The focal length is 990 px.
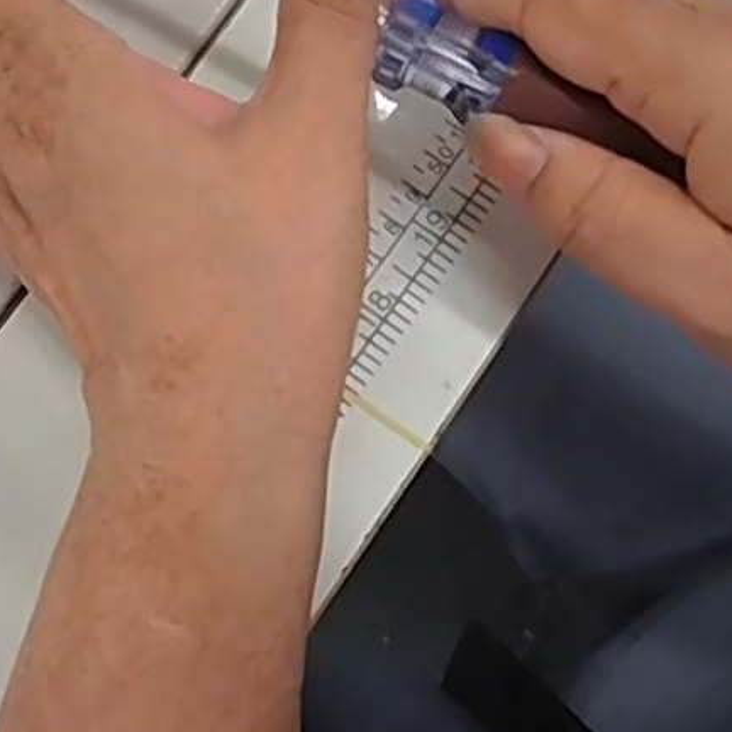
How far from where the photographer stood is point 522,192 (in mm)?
202

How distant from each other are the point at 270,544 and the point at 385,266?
0.09 metres

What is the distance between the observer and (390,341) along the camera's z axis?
250 mm

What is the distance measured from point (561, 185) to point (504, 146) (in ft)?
0.05

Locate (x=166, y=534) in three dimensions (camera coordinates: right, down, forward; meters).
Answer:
(-0.036, 0.030, 0.183)

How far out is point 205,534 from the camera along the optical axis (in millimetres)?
183

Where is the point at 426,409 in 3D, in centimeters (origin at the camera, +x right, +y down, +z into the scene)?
(1.5, 1.0, 25.0)

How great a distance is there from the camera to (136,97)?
186 millimetres

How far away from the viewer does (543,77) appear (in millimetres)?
198

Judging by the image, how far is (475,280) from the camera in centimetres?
25.0

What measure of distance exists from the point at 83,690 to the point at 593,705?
25.5 centimetres

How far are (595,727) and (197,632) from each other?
24.4 centimetres

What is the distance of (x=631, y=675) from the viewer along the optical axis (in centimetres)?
38.7

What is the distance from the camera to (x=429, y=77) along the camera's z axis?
21.0 centimetres

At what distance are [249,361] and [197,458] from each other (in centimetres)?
2.0

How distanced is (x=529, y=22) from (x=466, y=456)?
0.30 meters

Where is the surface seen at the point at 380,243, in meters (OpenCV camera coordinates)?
(0.004, -0.032, 0.251)

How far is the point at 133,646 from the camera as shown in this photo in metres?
0.18
